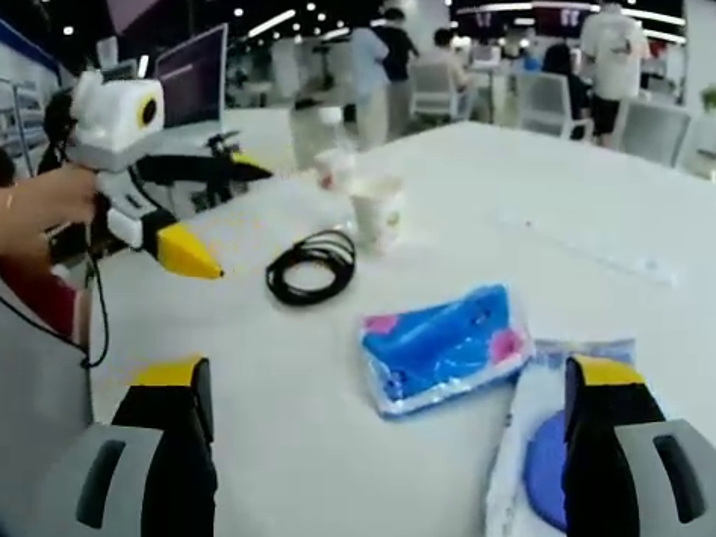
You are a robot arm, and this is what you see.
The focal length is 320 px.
Of the two, the paper cup @ (x=376, y=197) and the wet-wipe pack @ (x=430, y=356), which is closest to the camera?

The wet-wipe pack

Need to know how long the paper cup @ (x=376, y=197) is before moving on.

8.8 cm

i wonder if the paper cup @ (x=376, y=197) is wider than 3 cm
Reply YES or NO.

YES

